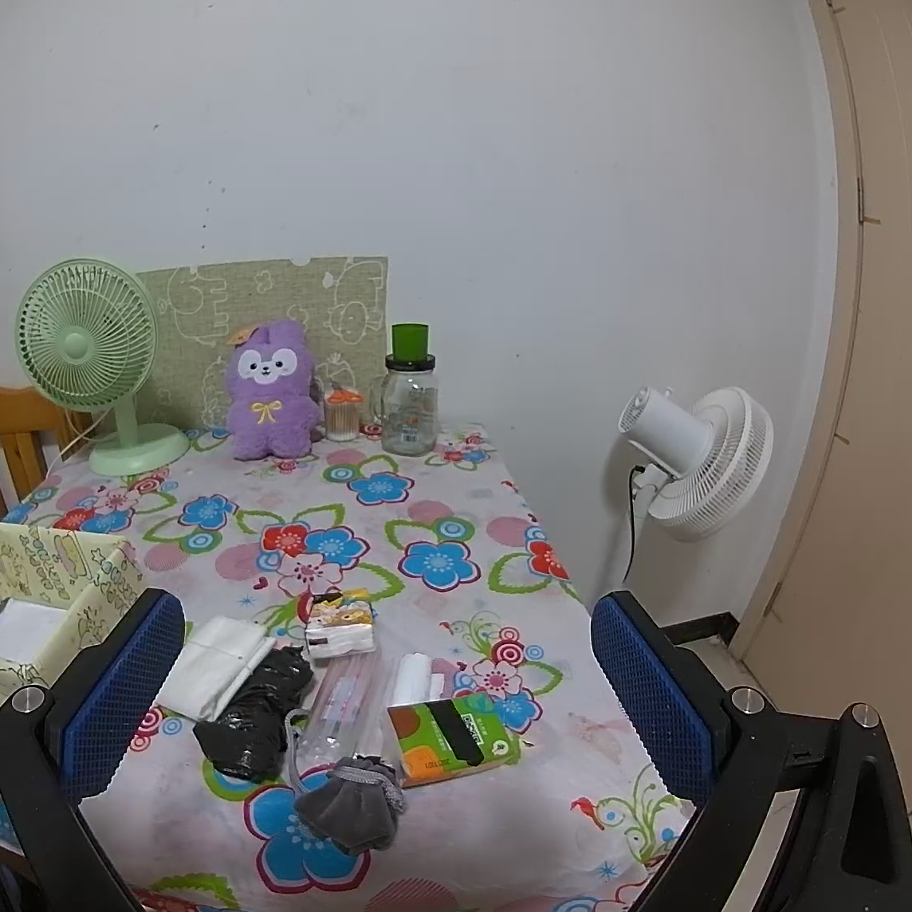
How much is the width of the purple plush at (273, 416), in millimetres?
128 millimetres
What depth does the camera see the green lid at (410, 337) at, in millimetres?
661 millimetres
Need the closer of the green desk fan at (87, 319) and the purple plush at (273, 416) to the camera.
the green desk fan
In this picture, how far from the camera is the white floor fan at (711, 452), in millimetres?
679 millimetres
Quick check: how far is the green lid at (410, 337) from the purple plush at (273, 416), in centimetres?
22.5 centimetres
